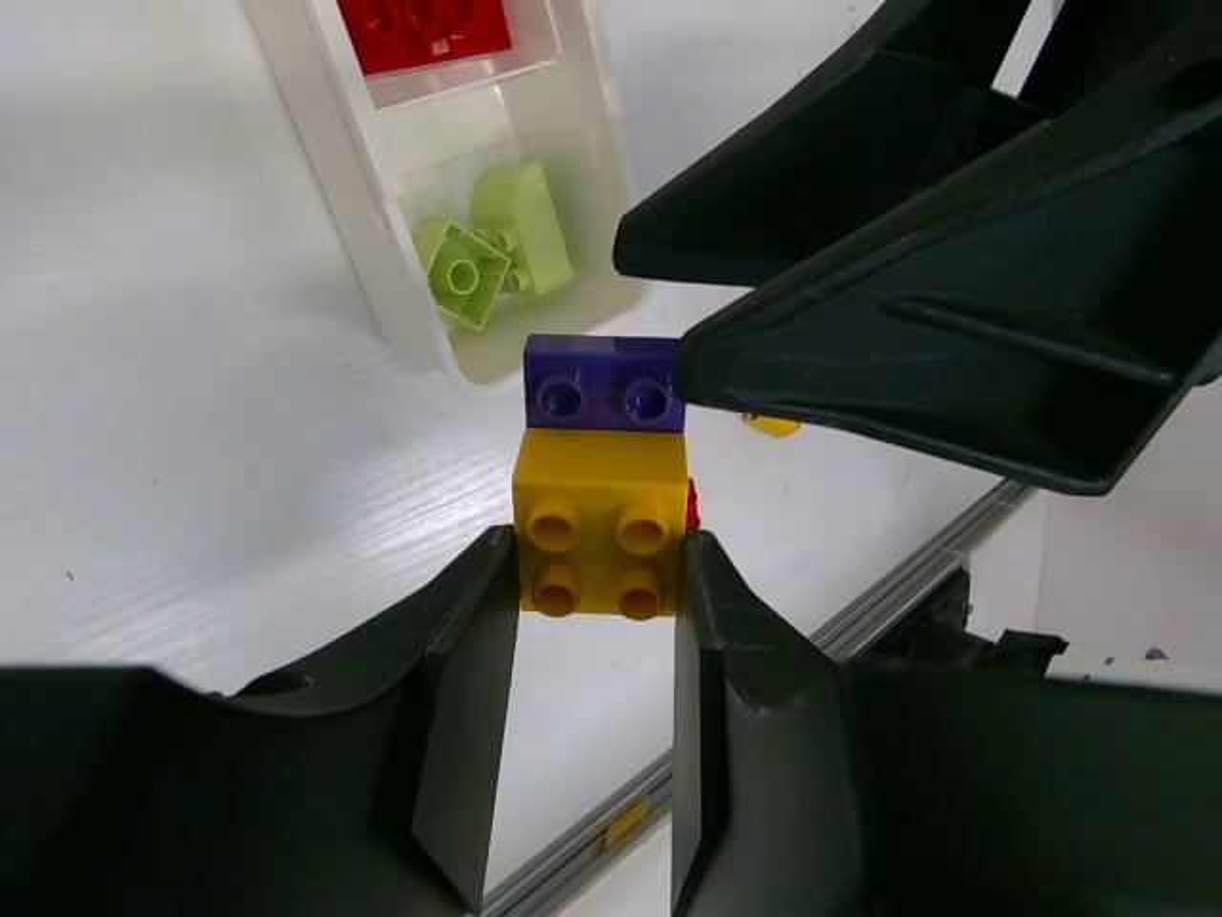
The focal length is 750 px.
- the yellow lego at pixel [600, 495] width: 1.2 inches
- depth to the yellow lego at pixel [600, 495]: 5.2 inches
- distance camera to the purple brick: 5.6 inches
